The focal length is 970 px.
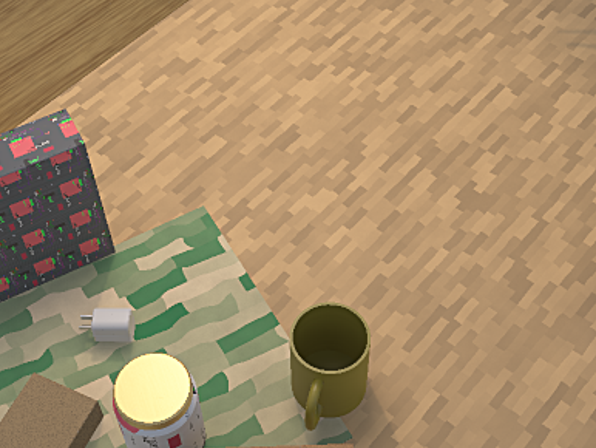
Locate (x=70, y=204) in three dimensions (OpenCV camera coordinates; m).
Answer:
(-0.246, -0.021, 1.042)

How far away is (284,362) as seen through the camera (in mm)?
1057

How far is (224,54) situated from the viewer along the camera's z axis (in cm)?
133.9

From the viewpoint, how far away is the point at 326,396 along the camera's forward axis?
3.210ft

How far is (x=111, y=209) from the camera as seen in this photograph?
1183 mm

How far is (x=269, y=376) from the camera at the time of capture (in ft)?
3.438

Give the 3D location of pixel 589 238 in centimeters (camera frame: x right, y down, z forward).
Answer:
(34.2, 1.7, 115.0)

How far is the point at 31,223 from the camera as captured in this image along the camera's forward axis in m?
1.032

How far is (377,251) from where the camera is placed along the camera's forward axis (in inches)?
44.99

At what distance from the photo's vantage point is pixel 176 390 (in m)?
0.906

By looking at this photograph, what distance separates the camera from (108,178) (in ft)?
3.977
